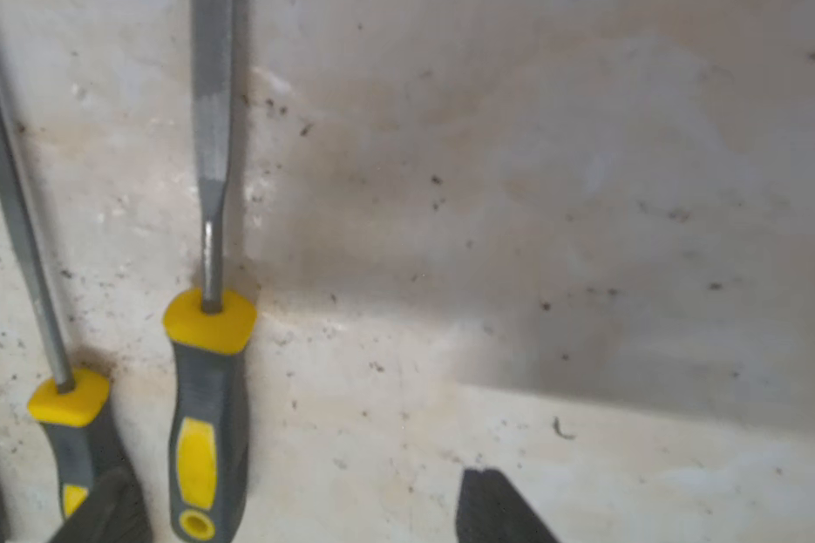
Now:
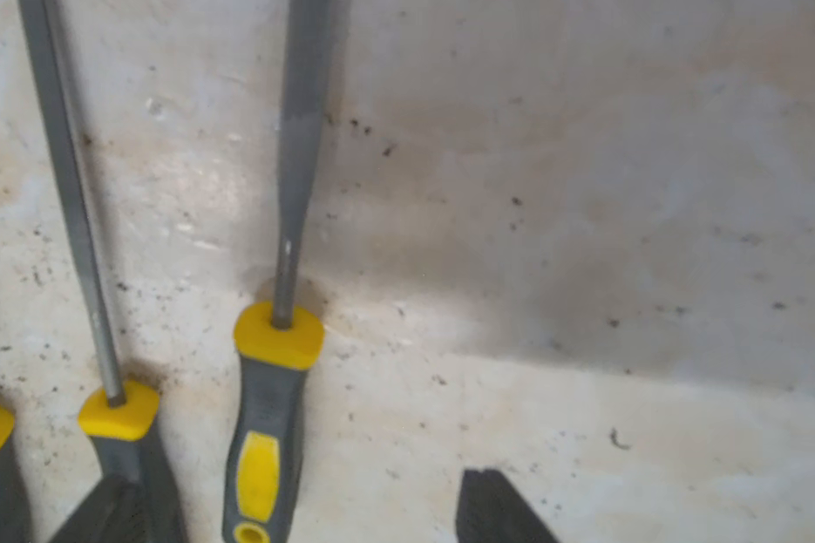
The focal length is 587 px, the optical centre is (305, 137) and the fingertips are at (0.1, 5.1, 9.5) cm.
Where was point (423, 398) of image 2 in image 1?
[362, 386]
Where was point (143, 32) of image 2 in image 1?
[62, 17]
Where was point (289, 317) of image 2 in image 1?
[219, 302]
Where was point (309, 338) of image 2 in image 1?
[238, 323]
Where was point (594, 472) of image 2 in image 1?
[541, 464]
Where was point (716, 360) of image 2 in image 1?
[655, 345]
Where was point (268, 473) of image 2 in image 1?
[205, 460]
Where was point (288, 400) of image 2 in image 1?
[221, 386]
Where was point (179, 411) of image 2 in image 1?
[131, 399]
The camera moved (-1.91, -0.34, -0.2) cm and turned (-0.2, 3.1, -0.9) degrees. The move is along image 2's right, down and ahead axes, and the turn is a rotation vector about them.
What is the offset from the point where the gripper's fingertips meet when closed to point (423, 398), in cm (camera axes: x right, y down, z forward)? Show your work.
In image 1: (362, 386)
Lens distortion: small
Corrected for the turn = (362, 386) rotated by (0.2, -3.1, 0.9) degrees = (326, 383)
Disparity in x = 326 - 423 = -97 px
Pixels from centre = 326 - 305 = 21 px
Depth = (focal length * move right - pixels from centre * move ahead) / disparity = (587 * (-1.91) - 21 * (-0.2)) / (-97) = (-1121.17 - (-4.2)) / (-97) = -1116.97 / (-97) = 11.5 cm
Right of the camera: about 2.3 cm
Down from the camera: about 4.8 cm
From the fingertips = (right, down, depth) - fingertips = (2.3, 4.8, 11.5) - (0.1, 5.1, 9.5) = (2.2, -0.3, 2.0) cm
Between the fingers? no
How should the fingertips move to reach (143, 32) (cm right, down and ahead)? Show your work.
In image 1: (62, 17)
Lens distortion: small
Corrected for the turn = (62, 17) rotated by (0.2, -3.1, 0.9) degrees = (26, 8)
Disparity in x = 26 - 143 = -117 px
Pixels from centre = 26 - 305 = -279 px
Depth = (focal length * move right - pixels from centre * move ahead) / disparity = (587 * (-1.91) - (-279) * (-0.2)) / (-117) = (-1121.17 - 55.8) / (-117) = -1176.97 / (-117) = 10.1 cm
Right of the camera = (x - centre x) * depth / focal length = (143 - 305) * 10.1 / 587 = -2.8 cm
Down from the camera = (y - centre y) * depth / focal length = (32 - 137) * 10.1 / 587 = -1.8 cm
From the fingertips = (right, down, depth) - fingertips = (-2.8, -1.8, 10.1) - (0.1, 5.1, 9.5) = (-2.9, -6.9, 0.6) cm
Between the fingers? no
